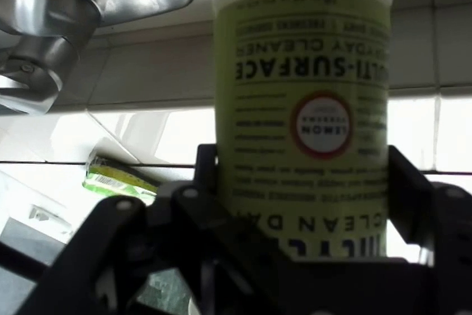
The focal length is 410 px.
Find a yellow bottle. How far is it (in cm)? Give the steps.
Location: (305, 83)
Edge pixels: (215, 107), (386, 107)
Size in the image = 386 − 215 = 171 px
Actual size ≈ 5.9 cm
Distance from the camera = focal length × actual size / size in the image = 410 × 5.9 / 171 = 14.1 cm
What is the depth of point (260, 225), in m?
0.130
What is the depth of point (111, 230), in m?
0.103
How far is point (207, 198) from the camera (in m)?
0.119
